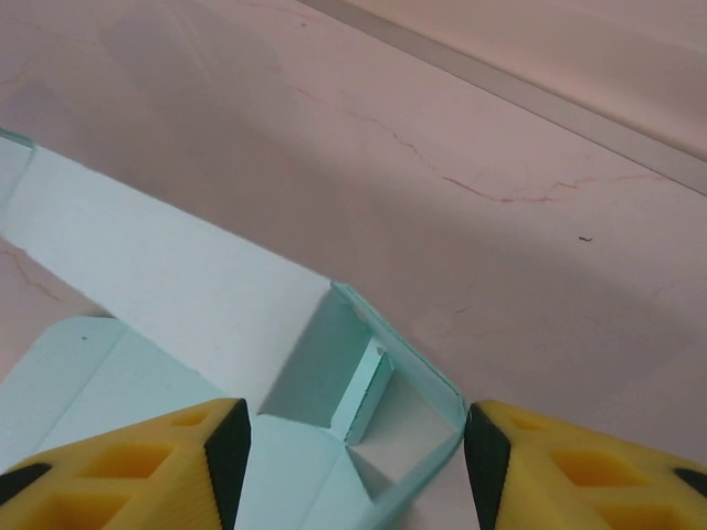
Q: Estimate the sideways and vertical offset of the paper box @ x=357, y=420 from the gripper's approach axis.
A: 0.1 cm right; 7.3 cm down
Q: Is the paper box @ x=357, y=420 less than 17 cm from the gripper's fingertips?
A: Yes
